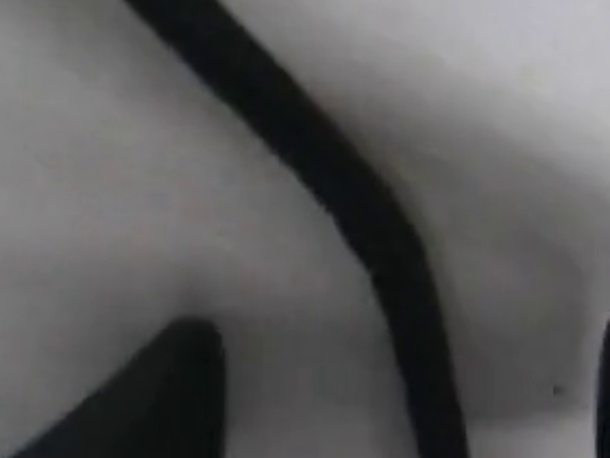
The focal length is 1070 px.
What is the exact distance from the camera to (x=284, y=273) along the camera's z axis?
126 millimetres

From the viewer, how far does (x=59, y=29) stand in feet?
0.368

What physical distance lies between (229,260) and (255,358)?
0.013 m

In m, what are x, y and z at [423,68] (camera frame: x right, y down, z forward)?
(0.013, -0.018, 0.117)

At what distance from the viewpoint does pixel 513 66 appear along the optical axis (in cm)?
11.8

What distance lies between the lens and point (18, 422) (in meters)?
0.130

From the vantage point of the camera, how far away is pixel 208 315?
12.7 cm

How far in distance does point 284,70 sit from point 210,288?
0.027 metres

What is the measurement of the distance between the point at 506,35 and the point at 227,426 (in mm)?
57

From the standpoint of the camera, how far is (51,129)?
0.382ft

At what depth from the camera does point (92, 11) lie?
11.2cm

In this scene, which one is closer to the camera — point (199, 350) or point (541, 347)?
point (199, 350)

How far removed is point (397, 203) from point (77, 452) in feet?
0.162

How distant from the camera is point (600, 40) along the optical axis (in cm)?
11.8

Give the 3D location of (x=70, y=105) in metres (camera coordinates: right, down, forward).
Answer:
(-0.025, -0.013, 0.115)

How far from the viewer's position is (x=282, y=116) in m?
0.117

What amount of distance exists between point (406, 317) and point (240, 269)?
0.067 ft

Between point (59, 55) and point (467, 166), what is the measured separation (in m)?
0.047

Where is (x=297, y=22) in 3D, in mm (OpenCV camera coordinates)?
(-1, -22, 114)
